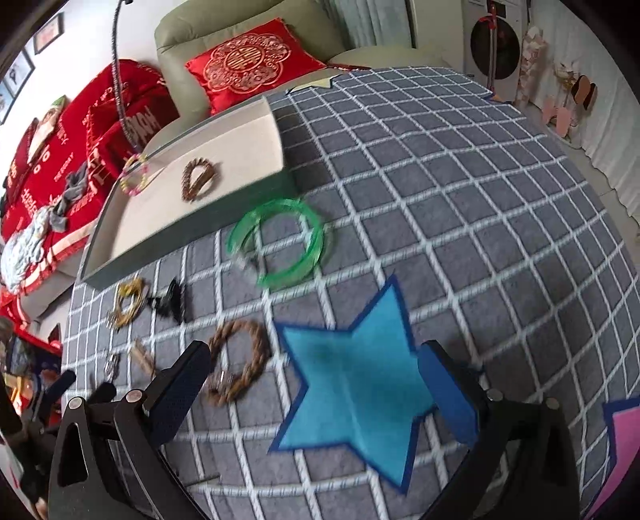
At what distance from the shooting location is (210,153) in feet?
0.955

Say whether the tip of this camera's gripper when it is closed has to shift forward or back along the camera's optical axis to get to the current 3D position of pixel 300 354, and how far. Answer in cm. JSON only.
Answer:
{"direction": "forward", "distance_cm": 1.9}

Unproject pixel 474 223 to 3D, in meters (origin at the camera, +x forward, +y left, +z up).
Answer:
(0.157, -0.123, 0.038)

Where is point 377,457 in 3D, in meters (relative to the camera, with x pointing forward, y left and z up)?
(0.108, -0.037, -0.106)

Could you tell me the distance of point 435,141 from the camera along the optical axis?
0.206 metres

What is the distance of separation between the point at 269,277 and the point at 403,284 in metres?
0.093

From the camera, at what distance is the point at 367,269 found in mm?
163

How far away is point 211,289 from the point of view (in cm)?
18.7

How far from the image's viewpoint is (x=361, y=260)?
16.7 cm

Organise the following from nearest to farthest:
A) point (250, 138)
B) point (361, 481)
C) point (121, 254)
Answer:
point (361, 481)
point (121, 254)
point (250, 138)

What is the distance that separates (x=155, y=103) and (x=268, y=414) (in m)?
1.420

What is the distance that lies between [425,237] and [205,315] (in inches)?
6.87

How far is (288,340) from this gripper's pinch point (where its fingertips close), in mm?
31

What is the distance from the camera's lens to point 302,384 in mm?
139

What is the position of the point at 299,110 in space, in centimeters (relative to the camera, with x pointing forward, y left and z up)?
(29.5, 2.1, 23.2)

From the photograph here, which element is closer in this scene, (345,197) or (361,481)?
(361,481)

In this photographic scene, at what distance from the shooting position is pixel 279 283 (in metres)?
0.174

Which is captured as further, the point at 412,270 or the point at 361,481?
the point at 412,270

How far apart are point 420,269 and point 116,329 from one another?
29.5 cm

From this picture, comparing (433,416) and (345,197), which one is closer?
(433,416)

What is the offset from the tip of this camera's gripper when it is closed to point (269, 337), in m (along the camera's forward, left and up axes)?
(0.029, 0.031, -0.006)

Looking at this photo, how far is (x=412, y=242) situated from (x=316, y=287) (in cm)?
7.5

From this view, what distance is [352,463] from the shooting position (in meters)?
0.110

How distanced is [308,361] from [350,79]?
0.427 meters

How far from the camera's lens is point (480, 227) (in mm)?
154

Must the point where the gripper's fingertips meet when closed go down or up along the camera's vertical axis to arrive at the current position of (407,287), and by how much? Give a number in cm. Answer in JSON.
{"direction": "up", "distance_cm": 2.7}

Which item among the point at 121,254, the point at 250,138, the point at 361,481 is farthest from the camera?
the point at 250,138
